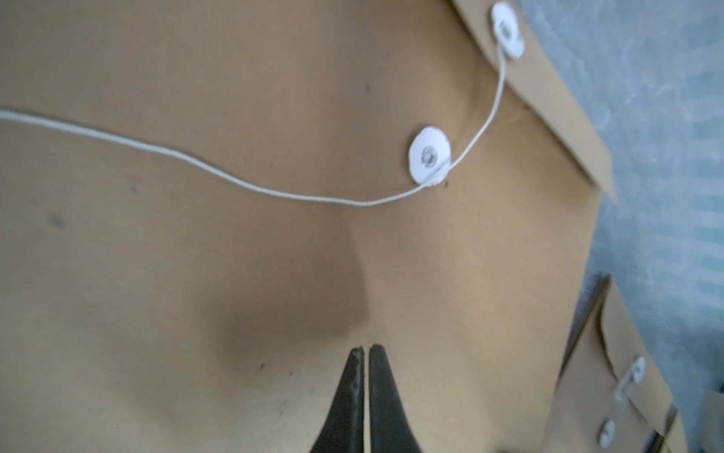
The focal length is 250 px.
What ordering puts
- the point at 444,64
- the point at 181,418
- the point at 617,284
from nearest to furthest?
the point at 181,418
the point at 444,64
the point at 617,284

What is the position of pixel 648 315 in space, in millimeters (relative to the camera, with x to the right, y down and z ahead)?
(282, 89, 251)

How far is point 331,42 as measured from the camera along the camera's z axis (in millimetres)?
89

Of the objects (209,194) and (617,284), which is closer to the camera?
(209,194)

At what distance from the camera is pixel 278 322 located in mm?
91

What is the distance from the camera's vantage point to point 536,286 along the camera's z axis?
0.154 metres

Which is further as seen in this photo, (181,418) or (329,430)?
(181,418)

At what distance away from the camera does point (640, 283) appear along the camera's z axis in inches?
9.18

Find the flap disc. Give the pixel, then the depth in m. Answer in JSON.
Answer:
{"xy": [508, 29], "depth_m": 0.118}

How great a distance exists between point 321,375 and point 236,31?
117 millimetres

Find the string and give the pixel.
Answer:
(236, 181)

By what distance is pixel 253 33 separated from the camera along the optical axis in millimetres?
79

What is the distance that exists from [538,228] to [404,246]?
3.64 inches

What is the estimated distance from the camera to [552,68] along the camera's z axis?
0.141 m

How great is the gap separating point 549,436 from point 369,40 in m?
0.271

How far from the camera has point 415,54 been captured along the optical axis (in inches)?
4.06

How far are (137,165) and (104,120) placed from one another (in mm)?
13

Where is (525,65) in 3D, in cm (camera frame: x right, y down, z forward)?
(8.0, -7.2, 12.7)

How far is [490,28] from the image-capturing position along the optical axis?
0.377ft
